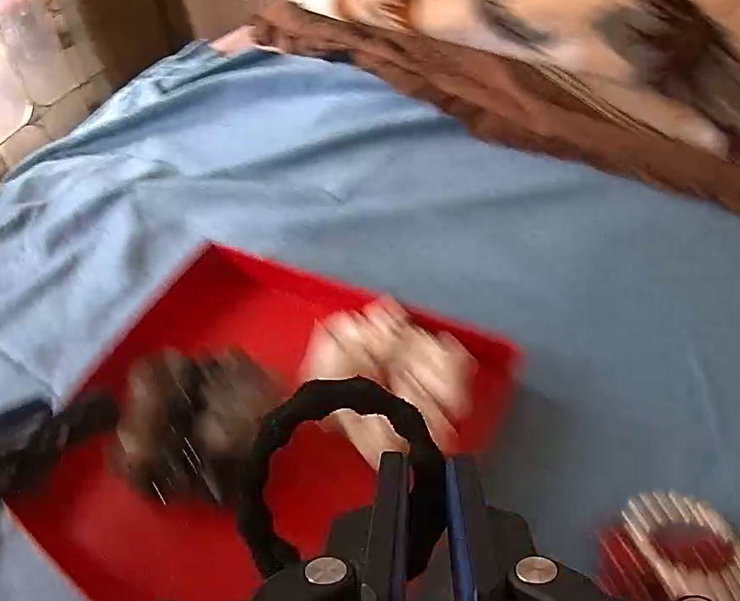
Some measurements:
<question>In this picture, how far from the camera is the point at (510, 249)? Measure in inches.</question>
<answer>14.4 in</answer>
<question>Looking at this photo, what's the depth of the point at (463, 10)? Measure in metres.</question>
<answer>0.400 m</answer>
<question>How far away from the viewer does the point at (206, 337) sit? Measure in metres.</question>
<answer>0.350 m</answer>
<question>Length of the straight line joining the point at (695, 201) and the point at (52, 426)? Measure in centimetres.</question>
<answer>47.4 cm</answer>
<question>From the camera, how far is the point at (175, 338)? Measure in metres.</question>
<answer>0.350 m</answer>
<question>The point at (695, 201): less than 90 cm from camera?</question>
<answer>yes</answer>
